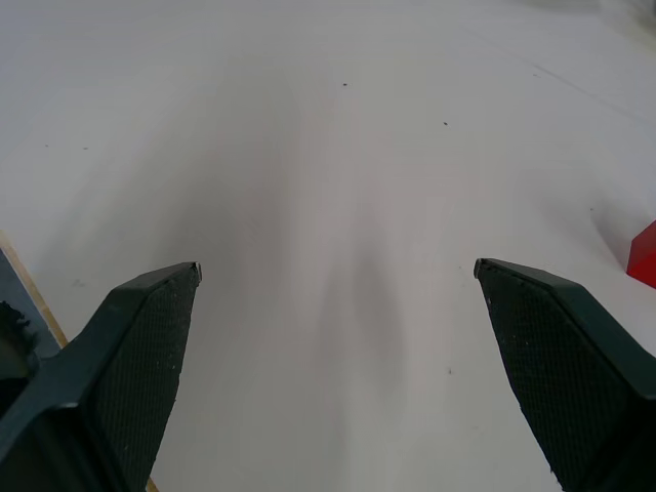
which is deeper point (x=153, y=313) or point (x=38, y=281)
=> That's point (x=38, y=281).
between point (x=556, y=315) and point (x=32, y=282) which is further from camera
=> The farther one is point (x=32, y=282).
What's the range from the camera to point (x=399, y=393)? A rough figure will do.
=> About 151 mm from the camera.
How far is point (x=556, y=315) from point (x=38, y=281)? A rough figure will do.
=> Around 183 mm.
